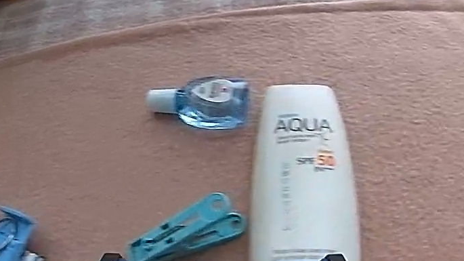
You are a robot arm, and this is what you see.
> How wide is the small bottle @ column 213, row 104 from the gripper's point of view? Use centimeters. Use a full sentence.
Width-wise, the small bottle @ column 213, row 104 comes in at 2.6 cm.
> The small bottle @ column 213, row 104 is how far from the camera? Use centimeters. Use a full sentence.
The camera is separated from the small bottle @ column 213, row 104 by 21.8 cm.
> I'm curious how long the small bottle @ column 213, row 104 is. Use centimeters. Use a full sentence.
Measured along its longest side, the small bottle @ column 213, row 104 is about 5.8 cm.
> What distance is there between the blue clip @ column 206, row 224 and the small bottle @ column 213, row 104? Use centimeters. Use a full sentence.
The 3D distance between the blue clip @ column 206, row 224 and the small bottle @ column 213, row 104 comes to 6.9 cm.
